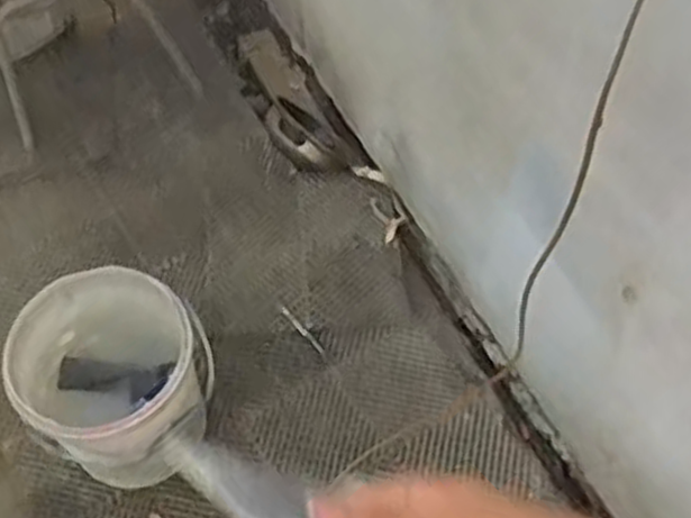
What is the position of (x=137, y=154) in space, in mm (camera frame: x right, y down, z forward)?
(-483, -243, 2014)

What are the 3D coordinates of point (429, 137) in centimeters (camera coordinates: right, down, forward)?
(15.2, -22.0, 159.3)

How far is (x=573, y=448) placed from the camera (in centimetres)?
154.1

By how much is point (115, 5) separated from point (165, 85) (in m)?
0.221

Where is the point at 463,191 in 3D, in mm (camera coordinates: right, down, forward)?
(208, -119, 1556)

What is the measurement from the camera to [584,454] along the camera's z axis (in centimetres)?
149.8

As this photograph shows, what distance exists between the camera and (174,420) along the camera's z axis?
1.458 m

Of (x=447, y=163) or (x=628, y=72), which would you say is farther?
(x=447, y=163)

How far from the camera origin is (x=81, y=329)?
149.6cm

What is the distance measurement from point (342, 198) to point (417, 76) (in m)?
0.447

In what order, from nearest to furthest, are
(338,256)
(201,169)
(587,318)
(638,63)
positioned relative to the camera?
(638,63) < (587,318) < (338,256) < (201,169)

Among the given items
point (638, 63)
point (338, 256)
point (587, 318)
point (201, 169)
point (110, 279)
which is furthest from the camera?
point (201, 169)

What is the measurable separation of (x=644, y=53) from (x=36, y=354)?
1.075 meters

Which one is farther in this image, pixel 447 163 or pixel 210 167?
pixel 210 167

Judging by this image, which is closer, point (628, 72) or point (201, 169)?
point (628, 72)

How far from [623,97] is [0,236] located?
4.669 feet

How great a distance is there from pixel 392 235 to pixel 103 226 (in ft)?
2.087

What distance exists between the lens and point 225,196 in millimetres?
1935

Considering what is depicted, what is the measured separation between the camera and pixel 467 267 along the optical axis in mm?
1695

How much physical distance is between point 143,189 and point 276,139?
1.058 ft

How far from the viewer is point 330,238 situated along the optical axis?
5.966 feet

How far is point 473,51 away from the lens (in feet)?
4.241

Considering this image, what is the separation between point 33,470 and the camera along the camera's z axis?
5.223 ft
